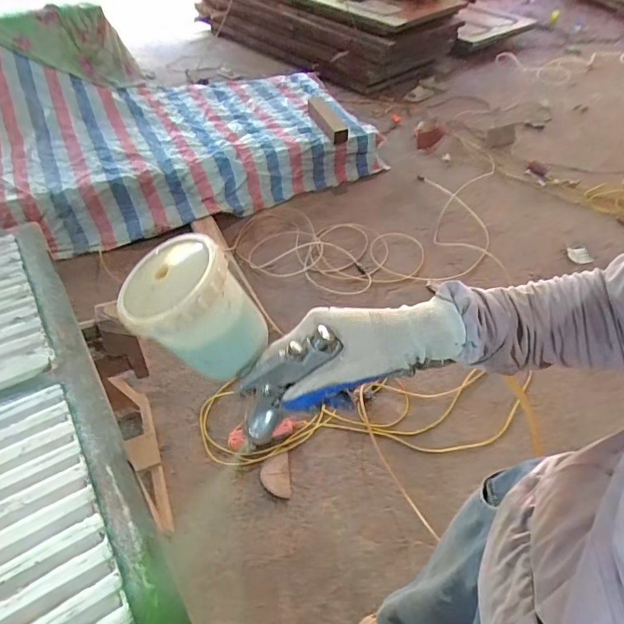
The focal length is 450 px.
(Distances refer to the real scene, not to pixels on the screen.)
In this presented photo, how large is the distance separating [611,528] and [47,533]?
0.65m

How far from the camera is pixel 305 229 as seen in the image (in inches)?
86.92

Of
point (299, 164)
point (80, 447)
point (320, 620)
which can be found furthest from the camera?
point (299, 164)

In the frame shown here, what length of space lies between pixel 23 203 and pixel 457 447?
2107 millimetres

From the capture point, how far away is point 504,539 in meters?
0.40

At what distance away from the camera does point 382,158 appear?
2602mm

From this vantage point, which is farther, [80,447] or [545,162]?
[545,162]

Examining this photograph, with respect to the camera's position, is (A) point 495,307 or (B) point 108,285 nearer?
(A) point 495,307

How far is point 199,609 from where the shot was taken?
116.9 centimetres

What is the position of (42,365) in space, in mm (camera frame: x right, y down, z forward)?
(-481, 95, 804)

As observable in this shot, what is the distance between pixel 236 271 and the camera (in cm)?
201.8

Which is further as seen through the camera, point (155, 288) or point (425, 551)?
point (425, 551)

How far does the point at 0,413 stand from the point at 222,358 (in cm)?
56.5

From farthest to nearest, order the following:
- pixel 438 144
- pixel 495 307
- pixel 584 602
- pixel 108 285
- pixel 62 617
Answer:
pixel 438 144 → pixel 108 285 → pixel 62 617 → pixel 495 307 → pixel 584 602

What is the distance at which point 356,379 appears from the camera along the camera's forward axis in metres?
0.35

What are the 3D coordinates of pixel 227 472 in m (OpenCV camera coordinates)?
(-0.265, 0.504, 1.413)

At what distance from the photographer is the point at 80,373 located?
793 millimetres

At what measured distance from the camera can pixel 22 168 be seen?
2.19 meters

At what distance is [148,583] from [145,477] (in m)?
0.84

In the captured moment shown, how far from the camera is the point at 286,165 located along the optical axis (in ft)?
7.84

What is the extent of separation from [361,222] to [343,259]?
0.27 meters

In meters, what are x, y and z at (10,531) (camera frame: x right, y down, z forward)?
(-0.398, 0.290, 0.596)

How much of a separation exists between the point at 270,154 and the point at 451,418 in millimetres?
1641
